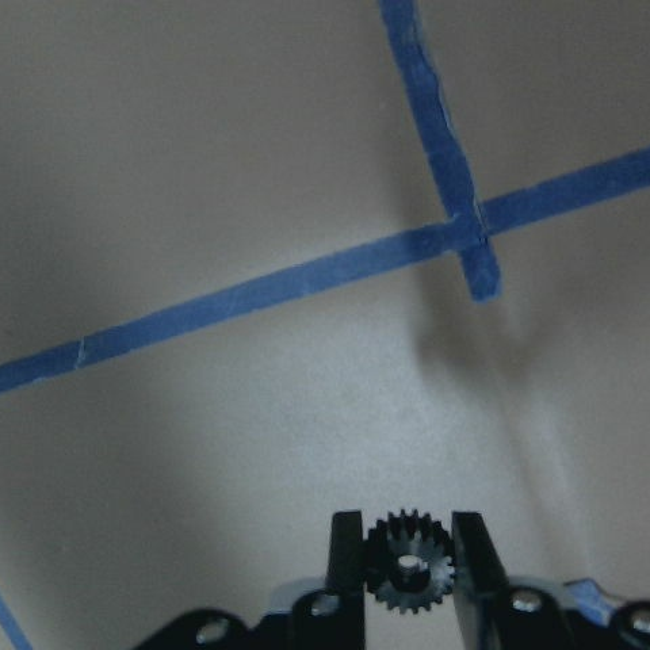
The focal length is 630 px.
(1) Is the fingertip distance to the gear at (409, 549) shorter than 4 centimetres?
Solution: Yes.
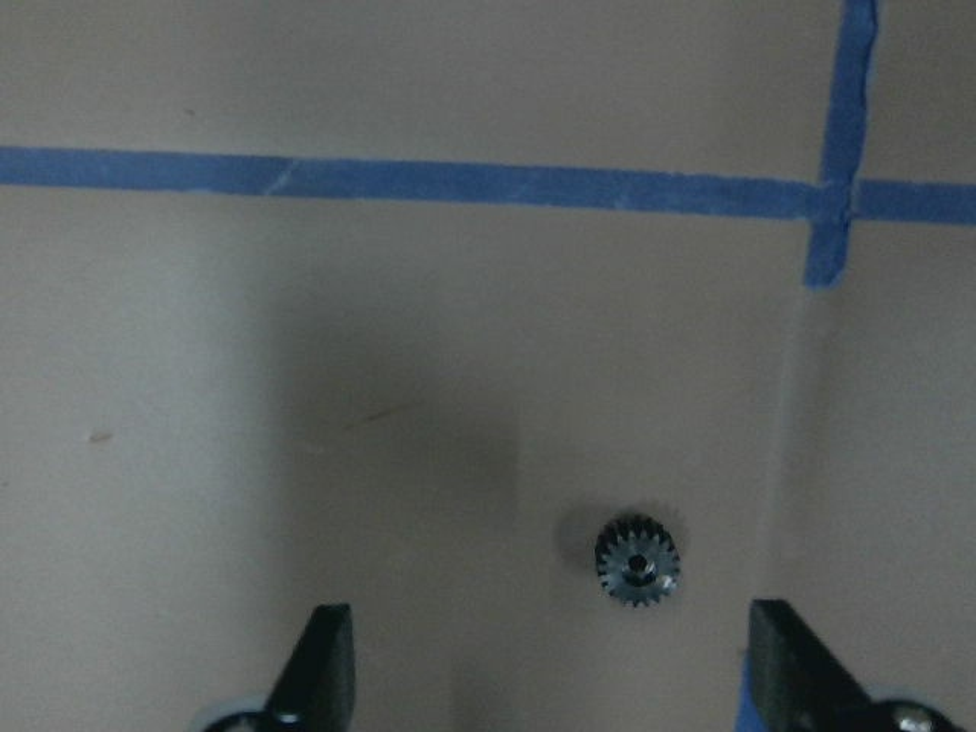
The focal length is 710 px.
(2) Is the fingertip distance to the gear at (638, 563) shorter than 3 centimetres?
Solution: No.
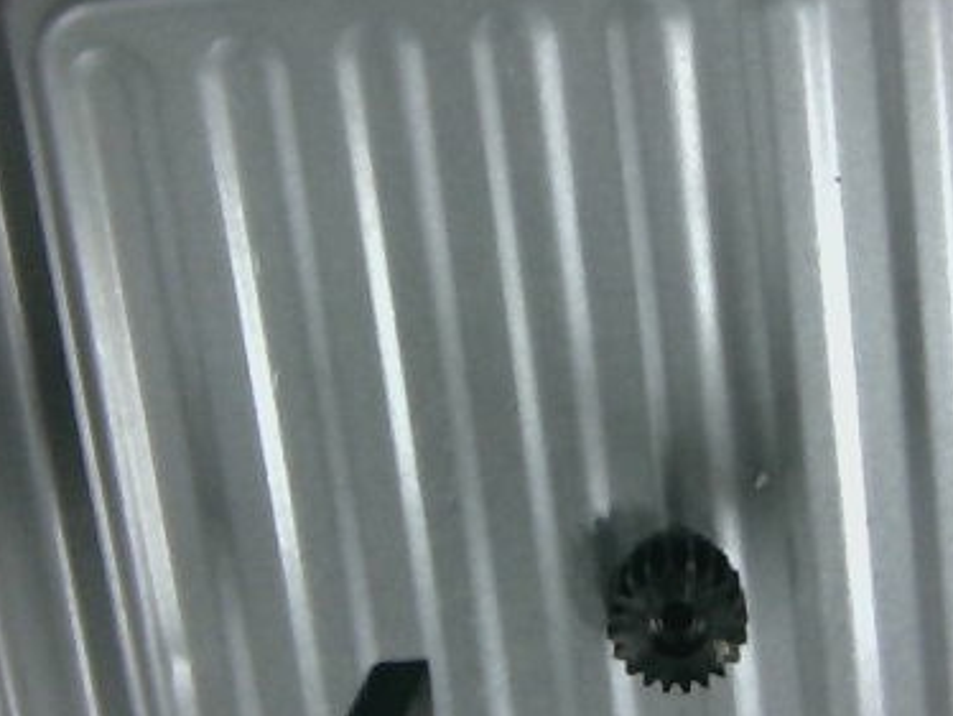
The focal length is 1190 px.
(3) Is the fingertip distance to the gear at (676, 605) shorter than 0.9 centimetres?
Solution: No.
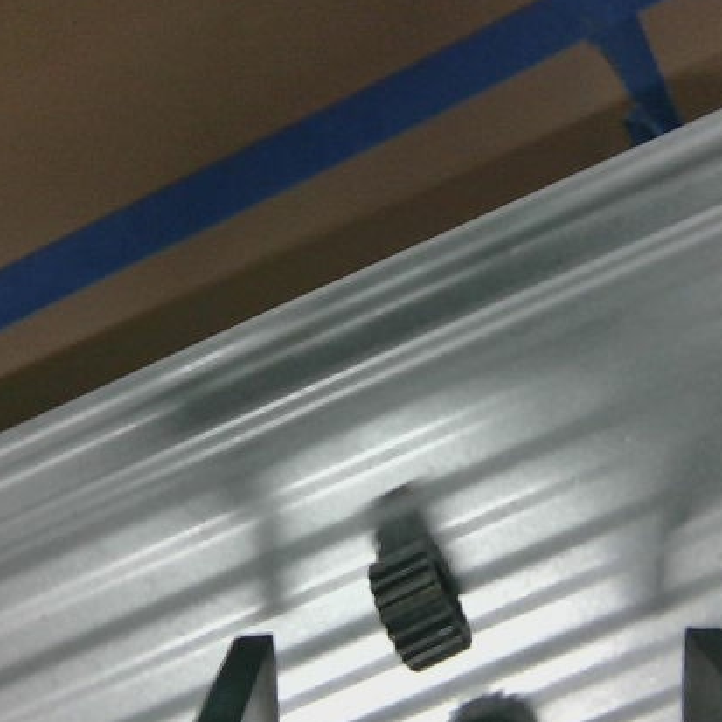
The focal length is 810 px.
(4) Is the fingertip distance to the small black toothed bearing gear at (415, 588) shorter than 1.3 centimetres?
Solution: No.
